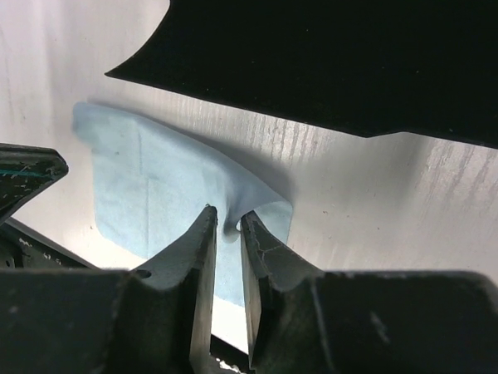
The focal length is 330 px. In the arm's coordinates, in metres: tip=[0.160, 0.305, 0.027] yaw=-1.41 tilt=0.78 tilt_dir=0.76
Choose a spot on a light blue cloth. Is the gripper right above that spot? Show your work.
Light blue cloth: at (155, 176)
Going straight down, the gripper lands at: (234, 208)
Gap right in the picture ≈ -0.059 m
Gap up in the picture ≈ 0.005 m
Picture right, in the arm's axes = (cos(yaw), sin(yaw)) = (cos(-1.41), sin(-1.41)) = (0.160, -0.987)
Picture up, in the arm's axes = (-sin(yaw), cos(yaw)) = (0.987, 0.160)
Move = gap right * picture right + gap up * picture up = -0.059 * (0.160, -0.987) + 0.005 * (0.987, 0.160) = (-0.005, 0.059) m
Target = tip + move = (0.160, 0.305) + (-0.005, 0.059) = (0.155, 0.364) m
Distance to move = sqrt((-0.005)^2 + 0.059^2) = 0.059 m
Lined up (within 0.02 m)? 0.059 >= 0.02, so no
